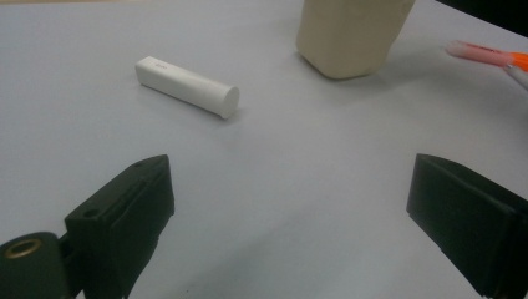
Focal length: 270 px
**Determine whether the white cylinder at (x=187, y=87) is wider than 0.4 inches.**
yes

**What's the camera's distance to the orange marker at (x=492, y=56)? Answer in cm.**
Around 35.9 centimeters.

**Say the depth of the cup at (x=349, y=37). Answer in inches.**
Somewhere near 9.6 inches.

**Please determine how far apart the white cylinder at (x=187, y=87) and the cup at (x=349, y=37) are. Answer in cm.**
About 15.1 centimeters, straight-line.

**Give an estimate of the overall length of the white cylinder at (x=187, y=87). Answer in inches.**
I make the white cylinder at (x=187, y=87) about 3.6 inches.

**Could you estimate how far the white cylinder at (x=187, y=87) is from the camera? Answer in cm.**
It's about 20.8 centimeters away.

